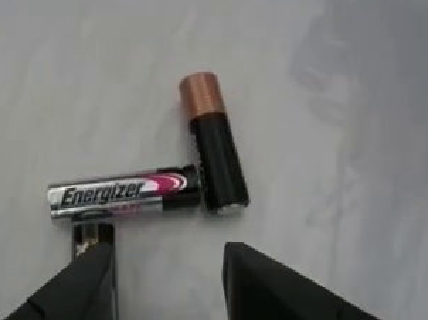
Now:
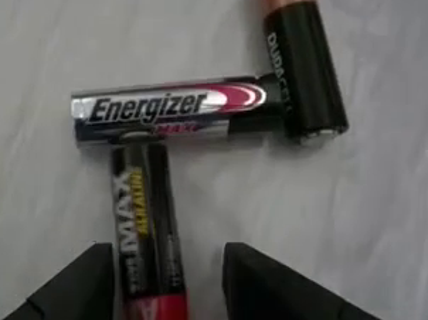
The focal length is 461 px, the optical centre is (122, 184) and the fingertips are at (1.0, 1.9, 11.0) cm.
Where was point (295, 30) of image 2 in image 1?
[209, 132]
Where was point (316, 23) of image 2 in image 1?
[225, 126]
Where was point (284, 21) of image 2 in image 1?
[201, 126]
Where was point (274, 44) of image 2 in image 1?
[194, 143]
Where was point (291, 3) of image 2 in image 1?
[206, 113]
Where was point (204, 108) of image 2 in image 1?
[143, 192]
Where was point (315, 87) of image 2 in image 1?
[224, 173]
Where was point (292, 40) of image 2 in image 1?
[207, 139]
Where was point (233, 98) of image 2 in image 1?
[163, 184]
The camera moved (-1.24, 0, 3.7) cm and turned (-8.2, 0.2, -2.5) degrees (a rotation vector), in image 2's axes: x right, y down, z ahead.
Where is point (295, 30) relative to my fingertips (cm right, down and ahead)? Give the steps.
Match in image 1: (209, 132)
Lens distortion: small
With the camera's turn undone = (209, 132) rotated by (8.2, -0.2, 2.5) degrees = (213, 68)
Parallax in x = 213 - 295 = -82 px
Pixels from centre = 213 - 122 = 91 px
Depth = (focal length · move right - pixels from centre · move ahead) / parallax = (461 · (-1.24) - 91 · 3.7) / (-82) = (-571.64 - 336.7) / (-82) = -908.34 / (-82) = 11.1 cm
Right of the camera = (x - centre x) · depth / focal length = (295 - 122) · 11.1 / 461 = 4.2 cm
Down from the camera = (y - centre y) · depth / focal length = (30 - 184) · 11.1 / 461 = -3.7 cm
Offset = (right, down, depth) - fingertips = (4.2, -3.7, 11.1) - (1.0, 1.9, 11.0) = (3.2, -5.6, 0.1) cm
Between the fingers? no
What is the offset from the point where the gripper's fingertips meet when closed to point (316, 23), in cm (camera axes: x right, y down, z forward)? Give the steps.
Match in image 1: (225, 126)
Lens distortion: small
With the camera's turn undone = (225, 126) rotated by (8.2, -0.2, 2.5) degrees = (230, 62)
Parallax in x = 230 - 316 = -86 px
Pixels from centre = 230 - 122 = 108 px
Depth = (focal length · move right - pixels from centre · move ahead) / parallax = (461 · (-1.24) - 108 · 3.7) / (-86) = (-571.64 - 399.6) / (-86) = -971.24 / (-86) = 11.3 cm
Right of the camera = (x - centre x) · depth / focal length = (316 - 122) · 11.3 / 461 = 4.8 cm
Down from the camera = (y - centre y) · depth / focal length = (23 - 184) · 11.3 / 461 = -3.9 cm
Offset = (right, down, depth) - fingertips = (4.8, -3.9, 11.3) - (1.0, 1.9, 11.0) = (3.8, -5.8, 0.3) cm
Between the fingers? no
